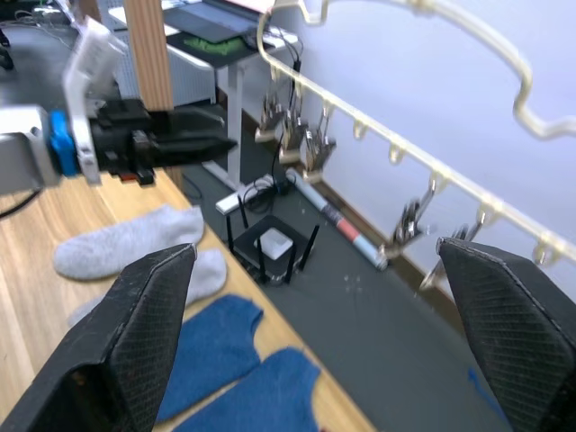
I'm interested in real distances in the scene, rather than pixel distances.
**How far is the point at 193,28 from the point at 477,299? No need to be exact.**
Looks like 44 in.

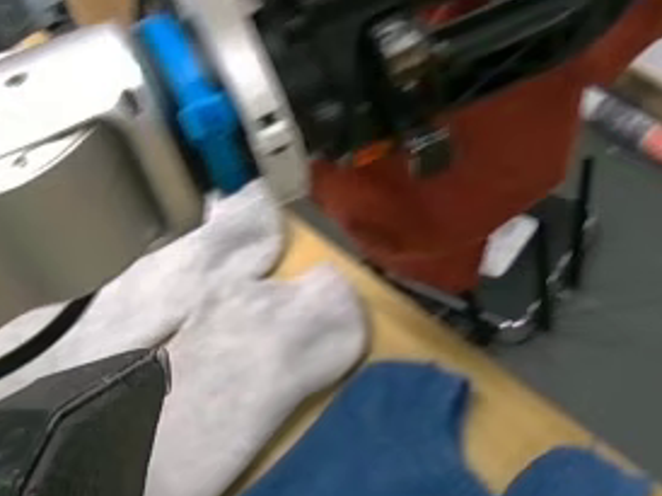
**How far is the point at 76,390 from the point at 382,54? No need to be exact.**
Looks like 6 in.

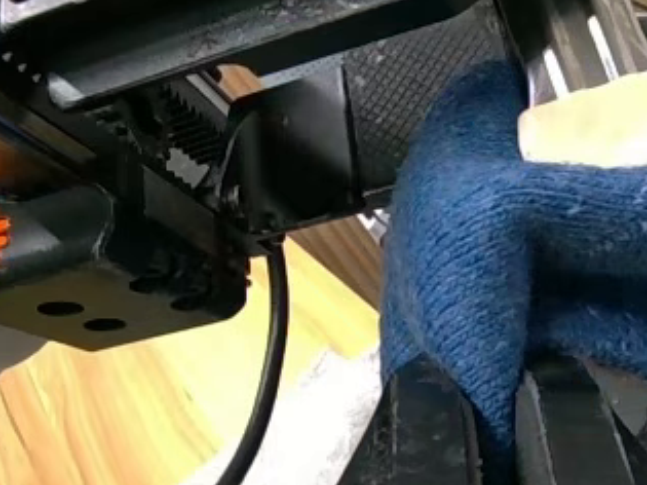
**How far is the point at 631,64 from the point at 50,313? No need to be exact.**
Looks like 3 in.

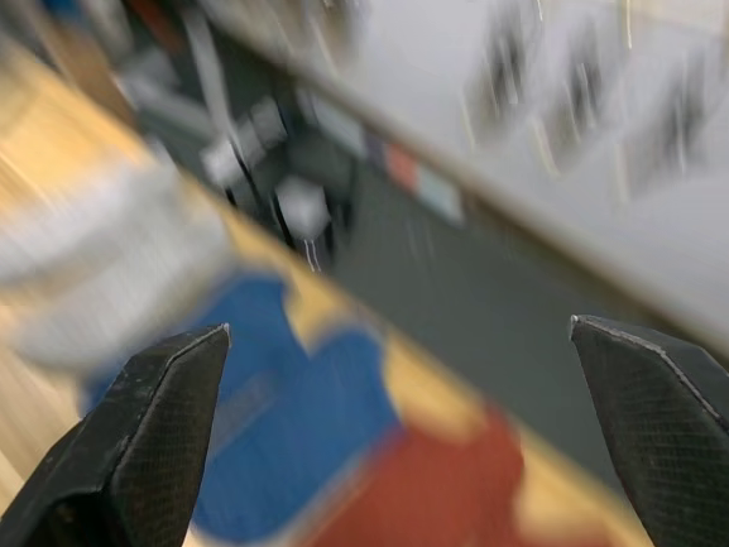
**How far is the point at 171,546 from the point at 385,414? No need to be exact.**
Looks like 11 in.

